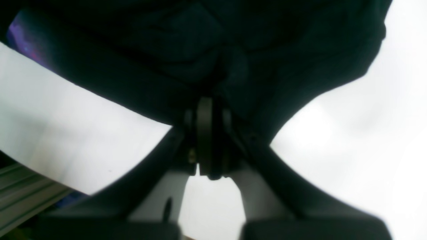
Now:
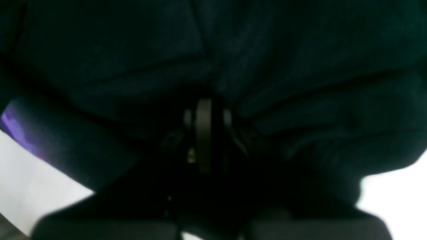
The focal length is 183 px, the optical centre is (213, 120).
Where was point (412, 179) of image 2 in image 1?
[386, 100]
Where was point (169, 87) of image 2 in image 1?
[189, 17]
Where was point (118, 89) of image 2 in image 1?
[146, 18]
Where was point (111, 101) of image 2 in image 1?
[138, 30]
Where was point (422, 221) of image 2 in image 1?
[395, 137]
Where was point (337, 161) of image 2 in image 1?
[326, 78]
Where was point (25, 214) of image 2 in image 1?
[49, 144]
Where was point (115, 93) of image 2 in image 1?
[143, 22]
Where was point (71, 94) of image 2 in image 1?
[103, 24]
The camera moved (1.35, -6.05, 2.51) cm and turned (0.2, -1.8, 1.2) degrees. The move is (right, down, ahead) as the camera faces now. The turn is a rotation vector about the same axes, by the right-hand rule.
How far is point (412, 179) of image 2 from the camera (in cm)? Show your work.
In image 1: (386, 100)
Lens distortion: too large to triangulate
Depth by eye ~ 12.4 cm
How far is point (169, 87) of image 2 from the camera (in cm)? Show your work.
In image 1: (189, 17)
Lens distortion: small
Corrected for the turn = (189, 17) rotated by (-0.2, 1.8, -1.2) degrees = (193, 19)
Shift in y = 19 - 87 = -68 px
Pixels from centre = 19 - 120 = -101 px
Depth = (focal length * move down - pixels from centre * move ahead) / shift = (183 * (-6.05) - (-101) * 2.51) / (-68) = (-1107.15 - (-253.51)) / (-68) = -853.64 / (-68) = 12.6 cm
